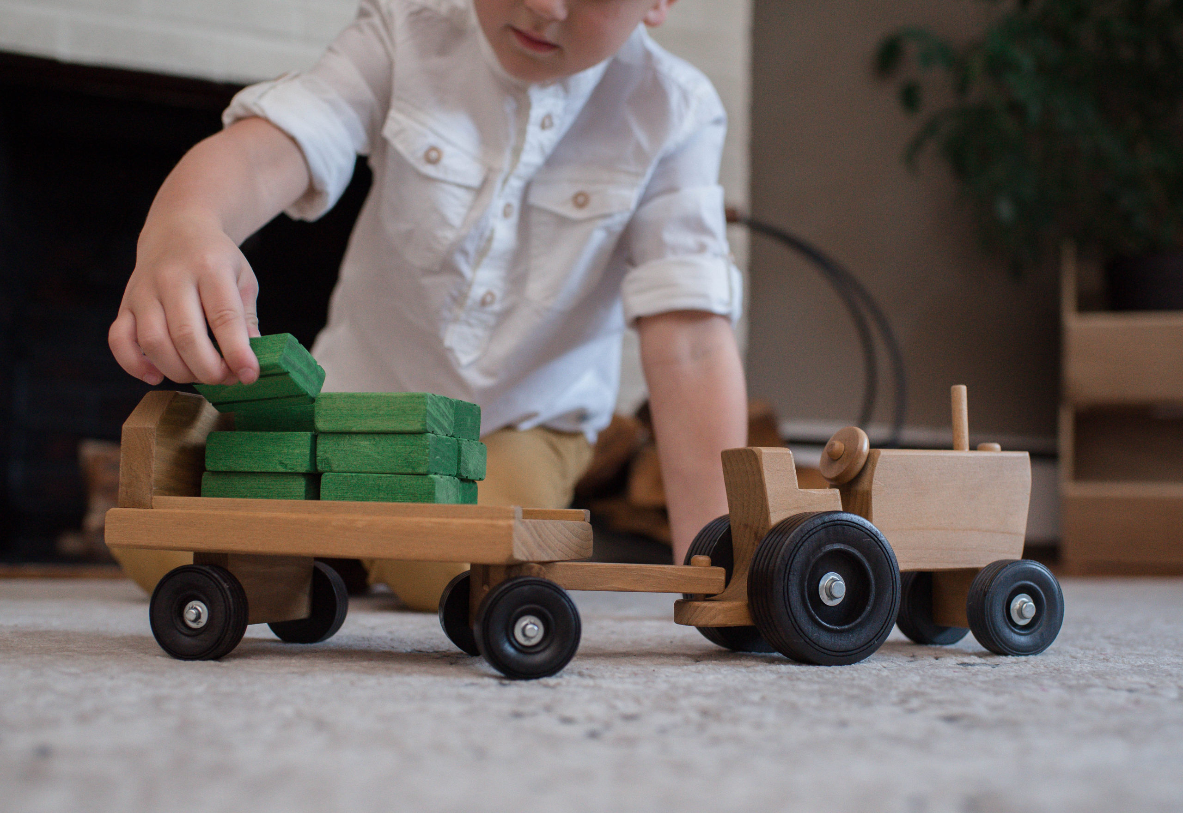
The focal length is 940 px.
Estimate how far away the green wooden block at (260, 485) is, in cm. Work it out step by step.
Edges: (201, 483), (319, 486)
True size ≈ 7.2 cm
Size in pixels = √((319 - 201)² + (486 - 483)²) = 118 px
Distance = focal length · true size / size in pixels = 940 · 7.2 / 118 = 57.4 cm
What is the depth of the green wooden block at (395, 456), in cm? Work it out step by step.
Edges: (315, 452), (458, 455)
True size ≈ 8.5 cm
Size in pixels = √((458 - 315)² + (455 - 452)²) = 143 px
Distance = focal length · true size / size in pixels = 940 · 8.5 / 143 = 55.9 cm
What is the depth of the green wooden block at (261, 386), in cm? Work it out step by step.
Edges: (200, 393), (322, 382)
True size ≈ 7.3 cm
Size in pixels = √((322 - 200)² + (393 - 382)²) = 122 px
Distance = focal length · true size / size in pixels = 940 · 7.3 / 122 = 56.2 cm
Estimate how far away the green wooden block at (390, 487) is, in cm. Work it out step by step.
Edges: (320, 486), (478, 490)
True size ≈ 9.3 cm
Size in pixels = √((478 - 320)² + (490 - 486)²) = 158 px
Distance = focal length · true size / size in pixels = 940 · 9.3 / 158 = 55.3 cm
